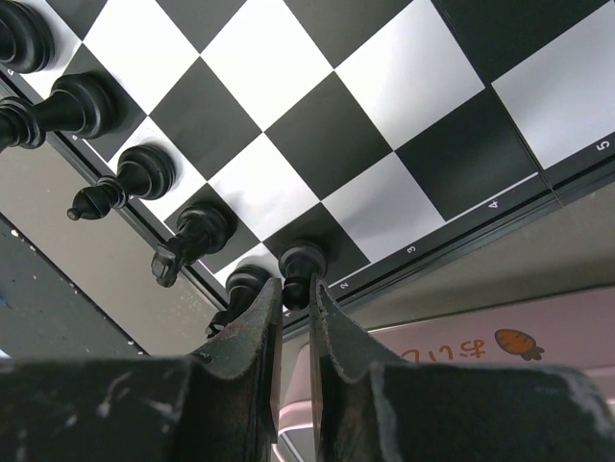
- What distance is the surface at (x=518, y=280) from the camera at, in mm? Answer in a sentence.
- In camera coordinates, the surface at (x=518, y=280) has a depth of 173 millimetres.
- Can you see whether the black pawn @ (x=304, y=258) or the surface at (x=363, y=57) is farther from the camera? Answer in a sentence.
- Comparing how far the black pawn @ (x=304, y=258) and the surface at (x=363, y=57) are from the camera, the farther is the black pawn @ (x=304, y=258).
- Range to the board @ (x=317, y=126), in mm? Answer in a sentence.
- The picture puts the board @ (x=317, y=126) at a depth of 140 millimetres.
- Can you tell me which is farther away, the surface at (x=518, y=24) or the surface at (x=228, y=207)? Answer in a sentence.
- Given the surface at (x=518, y=24) and the surface at (x=228, y=207), the farther one from the lens is the surface at (x=228, y=207).
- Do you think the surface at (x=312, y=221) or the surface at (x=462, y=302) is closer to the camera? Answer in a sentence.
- Out of the surface at (x=312, y=221) and the surface at (x=462, y=302), closest to the camera is the surface at (x=312, y=221).
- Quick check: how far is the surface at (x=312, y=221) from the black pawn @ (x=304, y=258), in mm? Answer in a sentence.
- distance from the surface at (x=312, y=221) to the black pawn @ (x=304, y=258) is roughly 16 millimetres
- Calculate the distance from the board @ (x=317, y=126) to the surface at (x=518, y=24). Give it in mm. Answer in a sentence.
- Measured in 3D, the distance from the board @ (x=317, y=126) to the surface at (x=518, y=24) is 70 millimetres.
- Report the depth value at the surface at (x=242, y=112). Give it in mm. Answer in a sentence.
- Looking through the camera, the surface at (x=242, y=112) is about 144 millimetres away.
